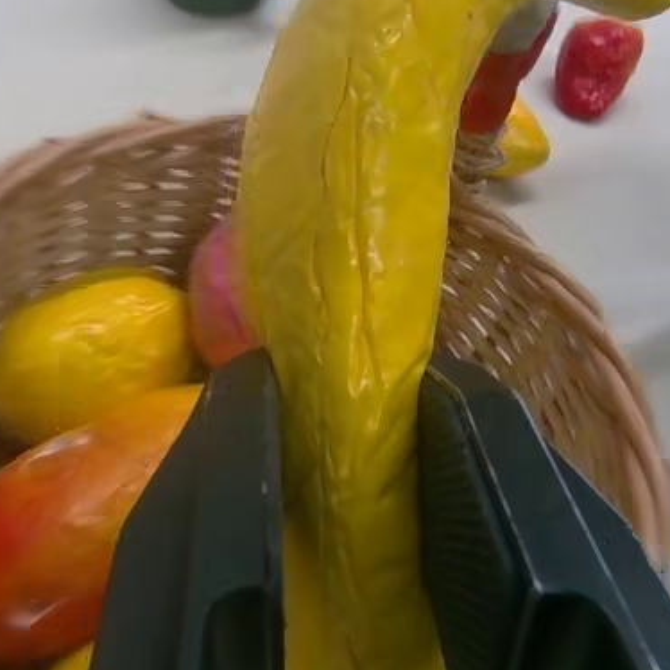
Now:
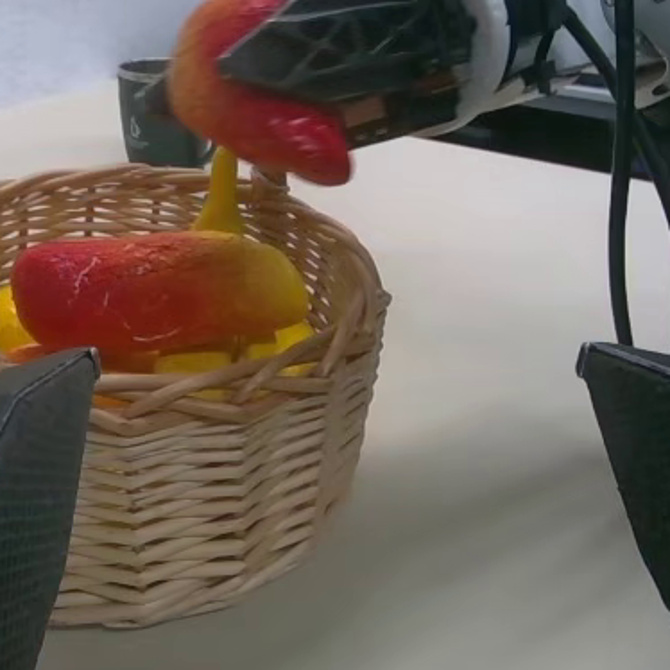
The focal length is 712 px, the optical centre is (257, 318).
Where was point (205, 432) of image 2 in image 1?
out of view
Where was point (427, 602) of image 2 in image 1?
out of view
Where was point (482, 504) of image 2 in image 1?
hidden
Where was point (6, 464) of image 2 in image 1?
on the gripper
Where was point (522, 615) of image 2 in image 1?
out of view
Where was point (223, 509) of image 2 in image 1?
out of view
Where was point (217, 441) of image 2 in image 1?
out of view
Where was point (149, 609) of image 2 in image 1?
out of view
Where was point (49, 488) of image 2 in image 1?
on the gripper
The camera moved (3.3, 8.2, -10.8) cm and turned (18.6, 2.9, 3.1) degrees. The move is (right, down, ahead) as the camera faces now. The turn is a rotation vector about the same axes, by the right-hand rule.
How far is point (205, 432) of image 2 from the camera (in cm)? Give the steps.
In image 1: out of view, so can't triangulate
Estimated depth ≈ 20.3 cm
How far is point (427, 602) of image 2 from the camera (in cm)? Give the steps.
In image 1: out of view, so can't triangulate
Estimated depth ≈ 26.4 cm
